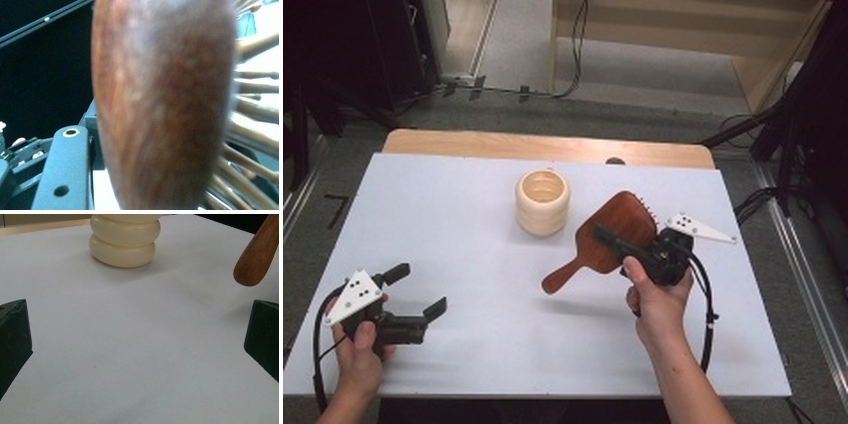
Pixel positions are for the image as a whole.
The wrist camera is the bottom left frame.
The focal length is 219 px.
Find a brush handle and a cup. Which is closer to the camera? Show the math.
Brush handle: pixel (265, 243), depth ≈ 21.9 cm
Cup: pixel (127, 225), depth ≈ 28.5 cm
Compare the depths: 21.9 < 28.5
Answer: brush handle
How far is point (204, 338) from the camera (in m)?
0.22
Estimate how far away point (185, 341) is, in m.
0.21
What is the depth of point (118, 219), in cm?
28.0
